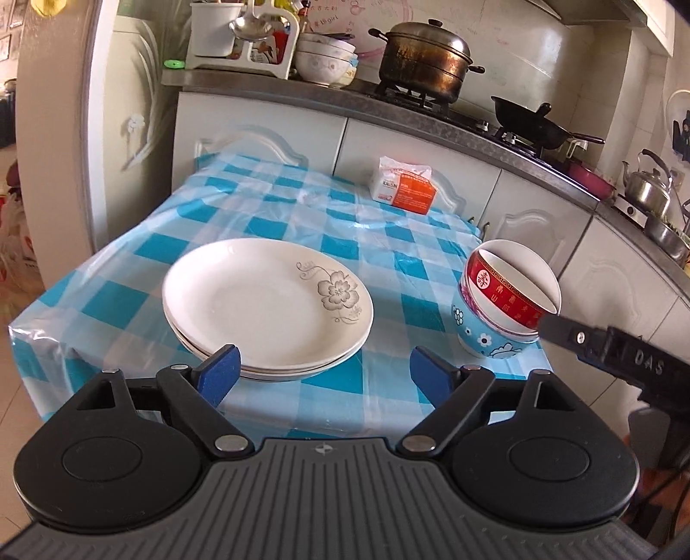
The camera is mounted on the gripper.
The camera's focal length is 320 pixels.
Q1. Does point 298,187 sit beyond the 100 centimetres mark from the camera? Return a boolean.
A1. False

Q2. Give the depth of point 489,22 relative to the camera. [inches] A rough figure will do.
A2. 32 inches

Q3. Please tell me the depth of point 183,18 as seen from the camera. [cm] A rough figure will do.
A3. 54 centimetres

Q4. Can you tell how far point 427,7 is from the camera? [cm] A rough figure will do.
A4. 82 centimetres

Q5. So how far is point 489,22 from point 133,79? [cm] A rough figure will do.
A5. 120 centimetres

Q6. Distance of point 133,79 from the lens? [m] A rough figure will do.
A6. 0.50 metres

